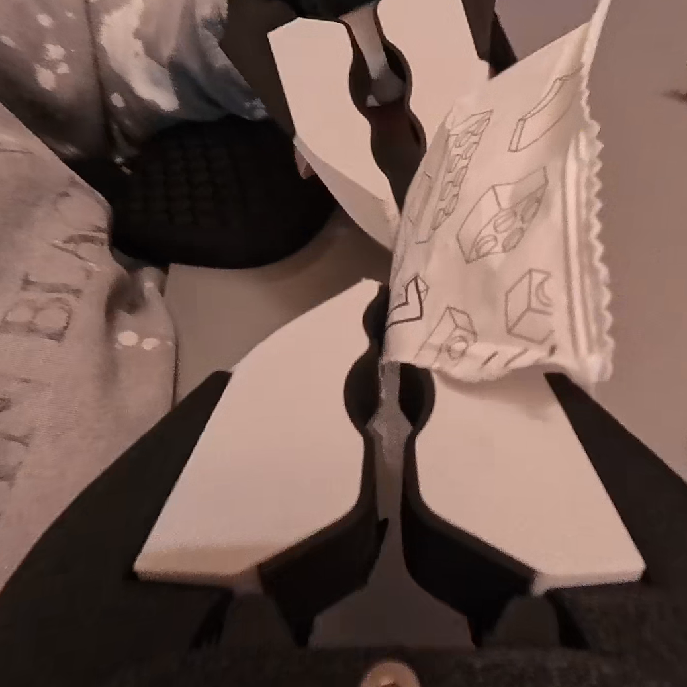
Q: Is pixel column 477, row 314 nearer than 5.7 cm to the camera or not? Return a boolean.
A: false
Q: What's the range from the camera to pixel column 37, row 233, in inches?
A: 10.4 in
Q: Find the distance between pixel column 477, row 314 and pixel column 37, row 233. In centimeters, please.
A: 24.2 cm
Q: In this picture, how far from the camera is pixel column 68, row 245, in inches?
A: 10.6 in
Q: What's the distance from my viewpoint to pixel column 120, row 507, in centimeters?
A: 7.6 cm
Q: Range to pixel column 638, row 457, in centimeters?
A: 7.6 cm
